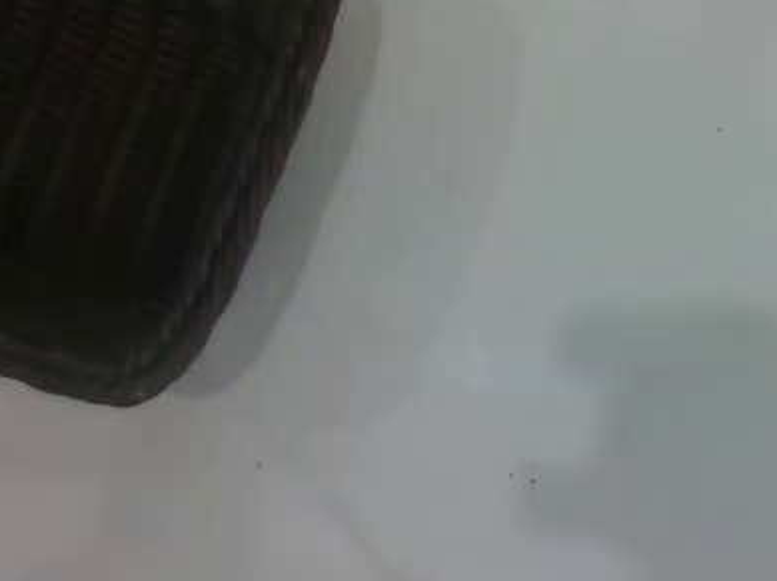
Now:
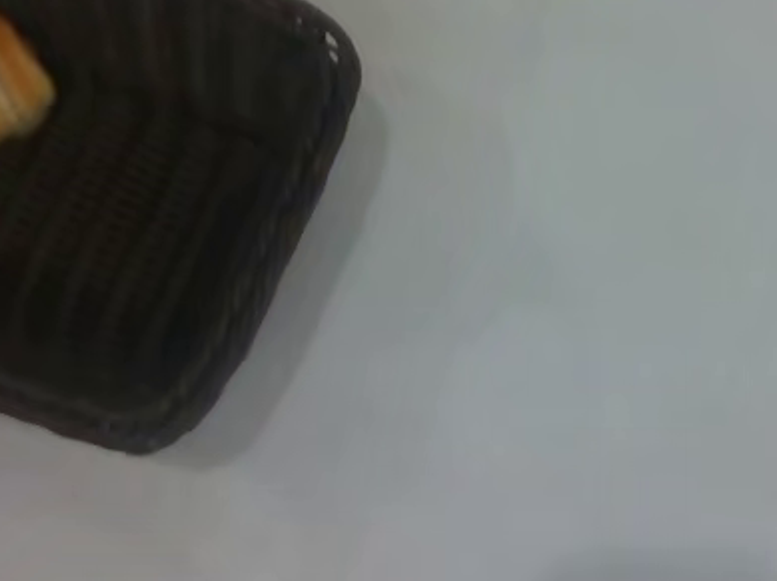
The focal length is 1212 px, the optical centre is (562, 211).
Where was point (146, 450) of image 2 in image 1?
[133, 401]
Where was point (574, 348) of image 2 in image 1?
[595, 257]
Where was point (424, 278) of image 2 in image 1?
[430, 183]
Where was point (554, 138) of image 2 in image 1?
[570, 23]
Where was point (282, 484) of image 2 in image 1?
[285, 408]
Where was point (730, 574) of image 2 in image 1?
[763, 494]
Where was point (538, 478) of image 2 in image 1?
[558, 397]
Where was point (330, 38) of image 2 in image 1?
out of view
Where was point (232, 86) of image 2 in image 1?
out of view
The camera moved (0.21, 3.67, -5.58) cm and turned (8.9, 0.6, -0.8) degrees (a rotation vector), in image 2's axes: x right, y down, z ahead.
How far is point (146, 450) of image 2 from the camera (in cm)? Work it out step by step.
In image 1: (133, 401)
Lens distortion: small
Corrected for the turn = (133, 401) rotated by (-8.9, -0.6, 0.8) degrees = (98, 595)
Shift in y = 595 − 450 = 145 px
Pixels from centre = 595 − 211 = 384 px
Depth = (focal length × move down − pixels from centre × move ahead) / shift = (1212 × 3.67 − 384 × (-5.58)) / 145 = (4448.04 − (-2142.72)) / 145 = 6590.76 / 145 = 45.5 cm
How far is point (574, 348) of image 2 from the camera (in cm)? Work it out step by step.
In image 1: (595, 257)
Lens distortion: small
Corrected for the turn = (595, 257) rotated by (-8.9, -0.6, 0.8) degrees = (581, 449)
Shift in y = 449 − 348 = 101 px
Pixels from centre = 449 − 211 = 238 px
Depth = (focal length × move down − pixels from centre × move ahead) / shift = (1212 × 3.67 − 238 × (-5.58)) / 101 = (4448.04 − (-1328.04)) / 101 = 5776.08 / 101 = 57.2 cm
